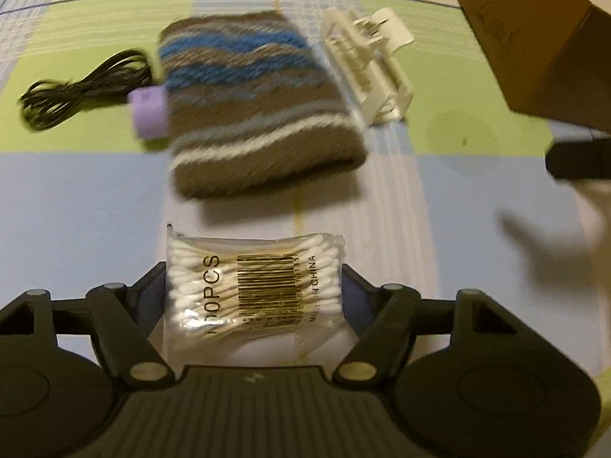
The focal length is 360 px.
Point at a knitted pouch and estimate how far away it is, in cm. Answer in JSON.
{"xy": [256, 113], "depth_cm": 15.8}
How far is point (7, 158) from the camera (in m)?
0.195
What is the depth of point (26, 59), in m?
0.237
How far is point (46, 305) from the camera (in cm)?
7.9
